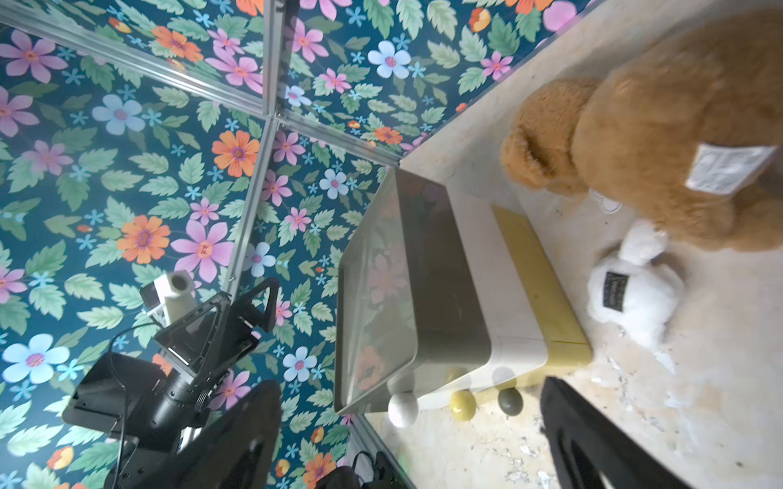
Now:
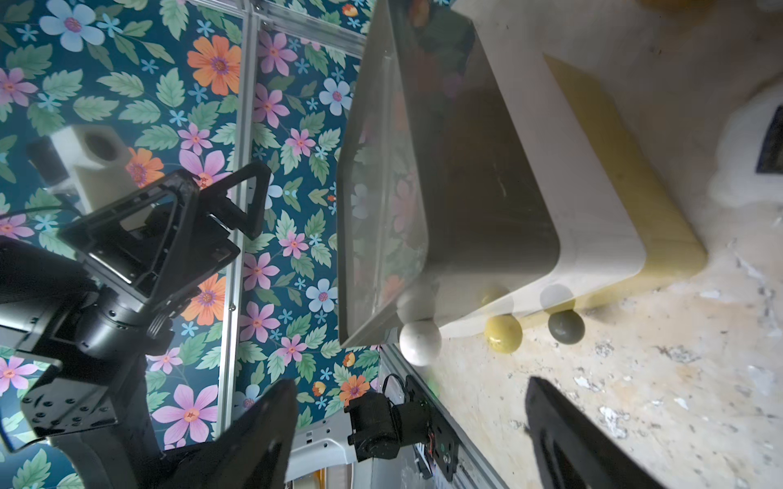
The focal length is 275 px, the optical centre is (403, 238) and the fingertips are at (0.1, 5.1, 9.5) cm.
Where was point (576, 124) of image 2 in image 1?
[509, 259]
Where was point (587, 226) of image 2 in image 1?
[510, 333]
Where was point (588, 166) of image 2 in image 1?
[514, 290]
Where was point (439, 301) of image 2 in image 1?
[417, 377]
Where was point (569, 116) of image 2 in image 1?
[505, 254]
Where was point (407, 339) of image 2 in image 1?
[395, 406]
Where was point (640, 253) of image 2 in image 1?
[544, 351]
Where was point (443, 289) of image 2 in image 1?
[420, 368]
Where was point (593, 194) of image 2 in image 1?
[515, 310]
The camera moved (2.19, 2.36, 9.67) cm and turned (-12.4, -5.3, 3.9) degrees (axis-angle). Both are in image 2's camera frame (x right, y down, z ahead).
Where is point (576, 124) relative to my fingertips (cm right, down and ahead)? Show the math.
Match in image 1: (509, 259)
Lens distortion: small, but non-square pixels can throw off triangulation
Depth by eye ≈ 20.1 cm
Right of the camera ≈ 12.7 cm
Down from the camera ≈ -7.8 cm
From the fingertips = (right, down, depth) - fingertips = (12.7, -7.8, 20.1) - (0.1, 5.1, 9.5) = (12.6, -12.9, 10.6) cm
Would the fingertips close on that exact spot? no
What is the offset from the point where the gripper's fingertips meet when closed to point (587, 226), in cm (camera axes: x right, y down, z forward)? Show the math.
Match in image 1: (510, 333)
Lens distortion: small
Without the rotation = (510, 333) rotated by (12.4, 5.3, -3.9) degrees = (539, 264)
Parallax in x = 539 - 587 = -48 px
Pixels from centre = 539 - 403 = 136 px
Depth = (focal length × move right - pixels from centre × move ahead) / parallax = (275 × 2.19 - 136 × 9.67) / (-48) = (602.25 - 1315.12) / (-48) = -712.87 / (-48) = 14.9 cm
Right of the camera = (x - centre x) × depth / focal length = (587 - 403) × 14.9 / 275 = 10.0 cm
Down from the camera = (y - centre y) × depth / focal length = (226 - 238) × 14.9 / 275 = -0.7 cm
From the fingertips = (right, down, depth) - fingertips = (10.0, -0.7, 14.9) - (0.1, 5.1, 9.5) = (9.9, -5.8, 5.4) cm
Would the fingertips close on that exact spot? no
